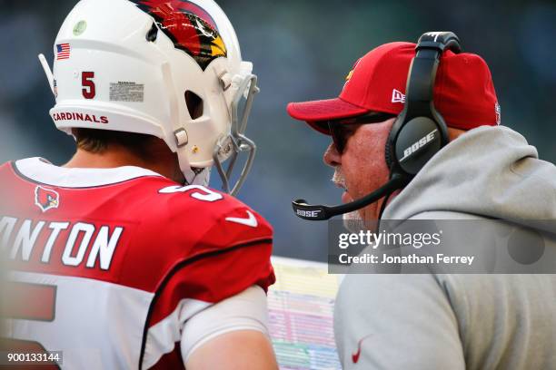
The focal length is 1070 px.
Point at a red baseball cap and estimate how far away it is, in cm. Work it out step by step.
Pixel: (391, 84)
Opposite edges: (289, 104), (492, 84)
Apparent size = √((492 - 289)² + (104 - 84)²) = 204 px
Actual size ≈ 27.1 cm
Depth = focal length × actual size / apparent size = 1070 × 27.1 / 204 = 142.1 cm
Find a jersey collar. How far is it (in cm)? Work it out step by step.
Pixel: (75, 175)
Opposite edges: (14, 168), (161, 175)
Apparent size = √((161 - 14)² + (175 - 168)²) = 147 px
Actual size ≈ 17.9 cm
Depth = focal length × actual size / apparent size = 1070 × 17.9 / 147 = 130.3 cm
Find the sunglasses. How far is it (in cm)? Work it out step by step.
Pixel: (352, 127)
Opposite edges: (332, 136), (394, 114)
Apparent size = √((394 - 332)² + (136 - 114)²) = 66 px
Actual size ≈ 9.3 cm
Depth = focal length × actual size / apparent size = 1070 × 9.3 / 66 = 150.8 cm
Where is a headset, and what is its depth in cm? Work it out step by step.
Pixel: (404, 130)
Opposite edges: (326, 219), (459, 39)
Apparent size = √((459 - 326)² + (219 - 39)²) = 224 px
Actual size ≈ 28.3 cm
Depth = focal length × actual size / apparent size = 1070 × 28.3 / 224 = 135.2 cm
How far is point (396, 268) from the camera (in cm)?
119.3
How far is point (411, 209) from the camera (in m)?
1.22
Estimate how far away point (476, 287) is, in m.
1.16
